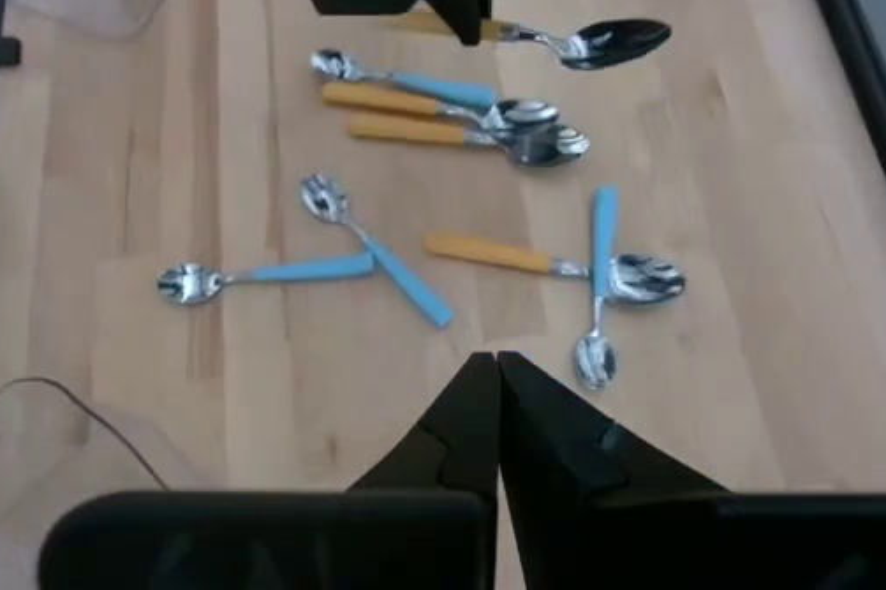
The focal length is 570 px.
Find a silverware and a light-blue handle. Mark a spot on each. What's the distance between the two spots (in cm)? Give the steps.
Silverware: at (323, 194), depth: about 43.8 cm
Light-blue handle: at (472, 95), depth: about 46.6 cm
Gap in the image plane: about 14.4 cm
Depth gap = 46.6 - 43.8 = 2.8 cm
Total distance = sqrt(gap in the image plane^2 + depth gap^2) = sqrt(14.4^2 + 2.8^2) = 14.7 cm
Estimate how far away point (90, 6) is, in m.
0.495
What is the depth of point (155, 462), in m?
0.385
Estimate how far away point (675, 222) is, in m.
0.443
